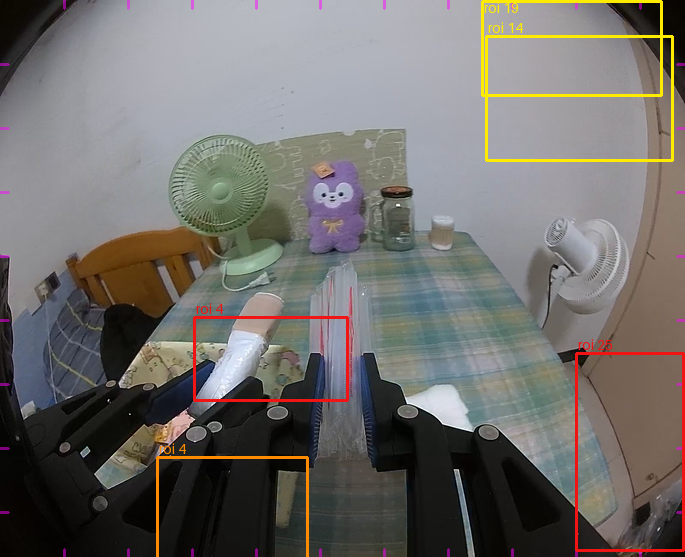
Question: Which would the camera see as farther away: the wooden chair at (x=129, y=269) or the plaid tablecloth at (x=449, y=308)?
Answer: Looks like the wooden chair.

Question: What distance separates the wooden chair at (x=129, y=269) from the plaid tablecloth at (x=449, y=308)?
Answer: Around 1067mm.

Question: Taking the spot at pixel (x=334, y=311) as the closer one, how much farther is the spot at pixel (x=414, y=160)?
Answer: 448mm behind.

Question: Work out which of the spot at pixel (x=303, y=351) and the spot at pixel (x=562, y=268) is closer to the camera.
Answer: The spot at pixel (x=303, y=351).

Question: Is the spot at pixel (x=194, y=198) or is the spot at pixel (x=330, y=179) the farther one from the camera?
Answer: the spot at pixel (x=330, y=179)

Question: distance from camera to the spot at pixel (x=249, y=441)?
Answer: Roughly 65mm.

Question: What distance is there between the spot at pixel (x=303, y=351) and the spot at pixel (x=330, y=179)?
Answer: My estimate is 415mm.

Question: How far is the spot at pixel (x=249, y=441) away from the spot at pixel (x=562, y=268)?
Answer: That's roughly 808mm.

